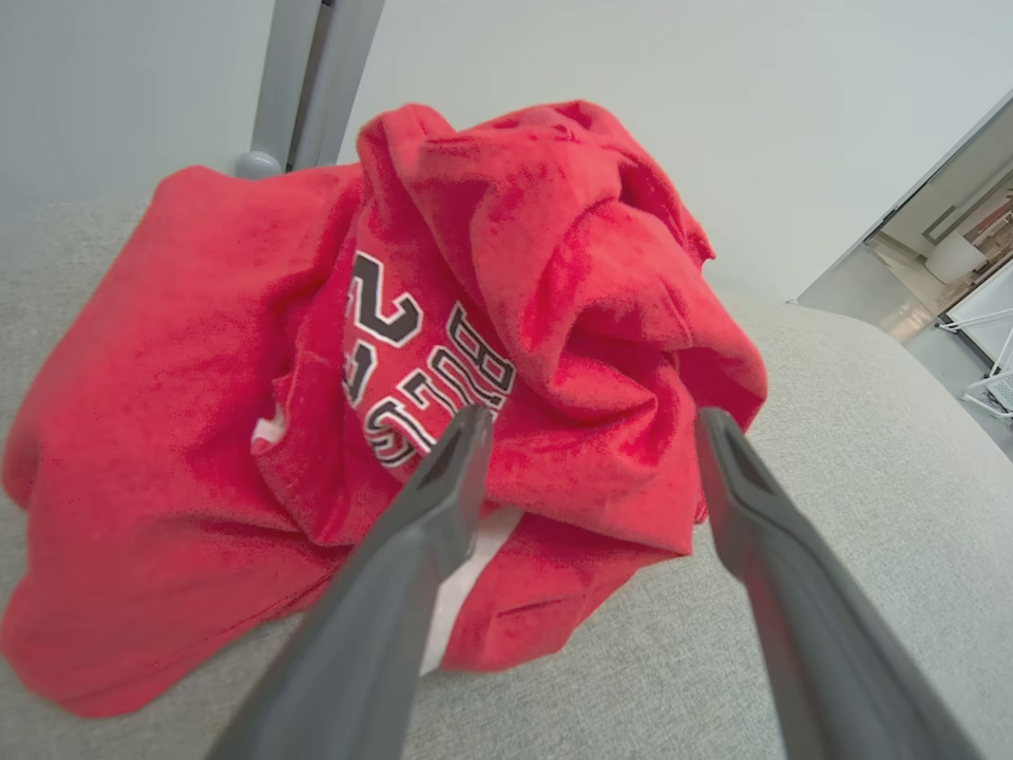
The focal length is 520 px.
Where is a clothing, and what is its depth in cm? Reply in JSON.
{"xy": [332, 302], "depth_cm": 13.5}
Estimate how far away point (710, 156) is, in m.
0.70
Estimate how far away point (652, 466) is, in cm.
13.1
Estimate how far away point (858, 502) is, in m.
0.37
